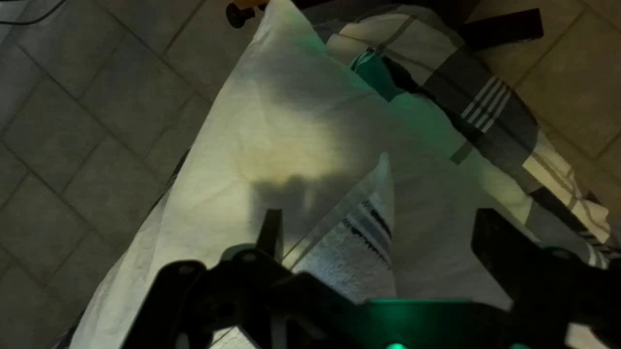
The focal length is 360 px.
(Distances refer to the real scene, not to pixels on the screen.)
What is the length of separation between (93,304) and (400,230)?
253mm

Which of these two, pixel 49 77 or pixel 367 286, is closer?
pixel 367 286

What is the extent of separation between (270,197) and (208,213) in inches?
1.63

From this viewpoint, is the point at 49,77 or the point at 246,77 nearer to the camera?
the point at 246,77

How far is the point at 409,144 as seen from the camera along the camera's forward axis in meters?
0.227

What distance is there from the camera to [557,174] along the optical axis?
456 mm

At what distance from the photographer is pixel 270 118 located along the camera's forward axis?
21.8 cm

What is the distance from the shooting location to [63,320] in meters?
1.369

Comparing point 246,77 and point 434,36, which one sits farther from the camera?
point 434,36

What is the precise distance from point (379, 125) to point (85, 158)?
4.510ft

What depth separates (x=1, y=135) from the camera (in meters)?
1.336

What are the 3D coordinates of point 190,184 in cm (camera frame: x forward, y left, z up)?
(22.6, 7.7, -0.5)

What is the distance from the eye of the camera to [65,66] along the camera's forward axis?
1272mm

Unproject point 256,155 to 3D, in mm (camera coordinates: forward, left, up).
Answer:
(218, 34, 13)

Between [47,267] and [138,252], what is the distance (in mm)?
1451

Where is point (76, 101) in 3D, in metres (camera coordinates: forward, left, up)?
(1.277, 0.846, 0.272)

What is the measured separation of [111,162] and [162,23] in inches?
20.38

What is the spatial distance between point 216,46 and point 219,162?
1.077 meters

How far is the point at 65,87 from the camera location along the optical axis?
127.9 cm

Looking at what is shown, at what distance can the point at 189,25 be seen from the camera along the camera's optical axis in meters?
1.184

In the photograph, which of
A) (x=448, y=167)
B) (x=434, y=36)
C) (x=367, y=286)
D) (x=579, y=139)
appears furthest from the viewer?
(x=579, y=139)

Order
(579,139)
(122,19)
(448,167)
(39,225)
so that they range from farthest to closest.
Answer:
(39,225)
(122,19)
(579,139)
(448,167)

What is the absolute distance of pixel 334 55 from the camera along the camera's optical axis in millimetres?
500
